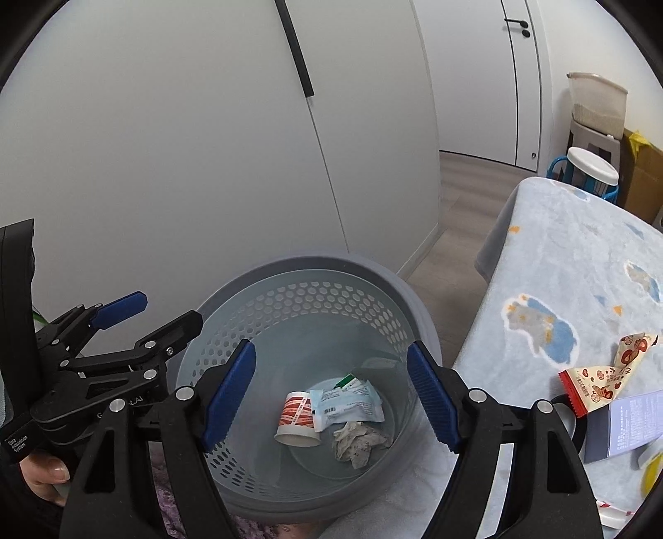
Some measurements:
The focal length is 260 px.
Estimate how far from the lens the crumpled tissue located at (x=359, y=442) is. Give it in inches. Just the number.
12.5
What's the distance to the light blue snack packet located at (x=348, y=400) from the camera position? Give it in inches. Just the number.
13.8
How far is the grey perforated trash basket located at (x=265, y=274) to the point at (x=485, y=83)? Give it in inches. Just the number.
66.8
Tell me the distance between the crumpled tissue located at (x=359, y=442) and the point at (x=159, y=178). Give it in inches. Just the number.
17.6
Is the point at (x=159, y=178) in front of the red-and-white paper cup located at (x=296, y=419), as seen from the camera?
Yes.
Is the grey perforated trash basket located at (x=265, y=274) or is the point at (x=484, y=85) the farther one from the camera?
point at (x=484, y=85)
